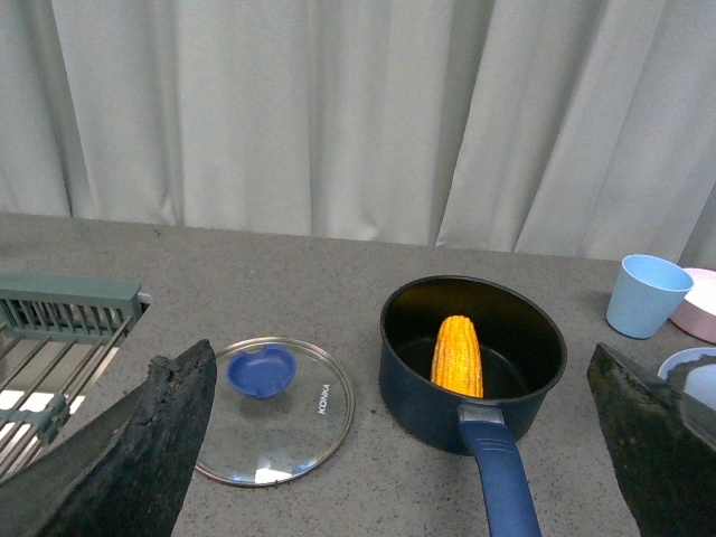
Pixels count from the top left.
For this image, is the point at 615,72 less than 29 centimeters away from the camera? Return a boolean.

False

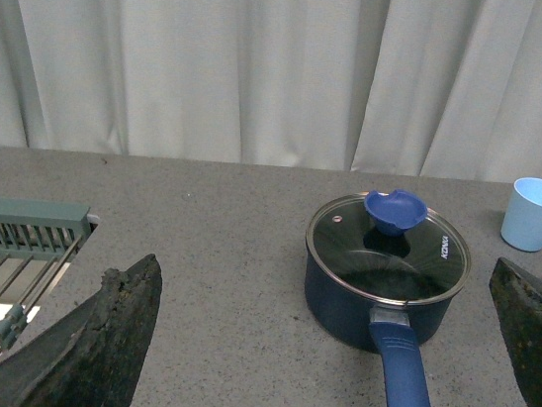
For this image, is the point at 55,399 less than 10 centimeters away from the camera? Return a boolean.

True

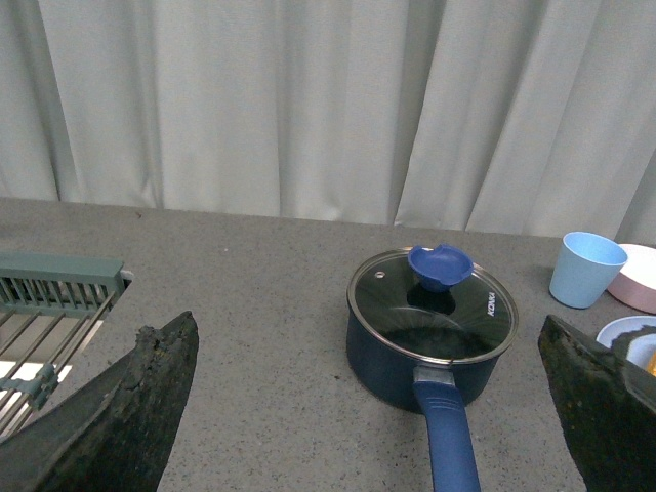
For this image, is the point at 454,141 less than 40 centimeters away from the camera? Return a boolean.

False

